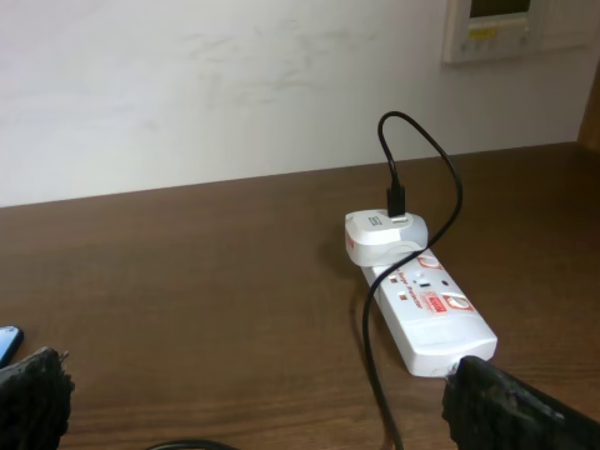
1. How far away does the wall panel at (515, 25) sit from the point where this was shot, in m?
about 0.570 m
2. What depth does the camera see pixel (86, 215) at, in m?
about 0.538 m
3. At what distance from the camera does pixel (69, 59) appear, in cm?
about 49.8 cm
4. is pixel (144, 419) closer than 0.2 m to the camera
no
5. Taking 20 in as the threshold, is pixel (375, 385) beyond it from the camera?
no
